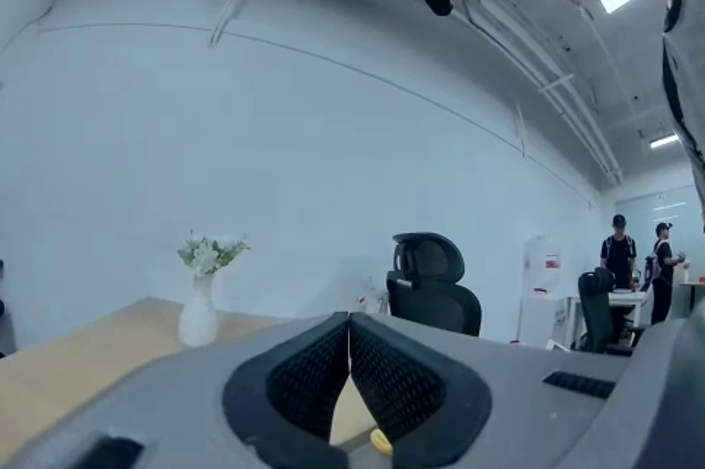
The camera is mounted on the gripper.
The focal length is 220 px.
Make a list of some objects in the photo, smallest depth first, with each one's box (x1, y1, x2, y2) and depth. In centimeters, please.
white flower vase: [179, 274, 218, 348], 46.3 cm
black office chair: [386, 233, 482, 336], 66.5 cm

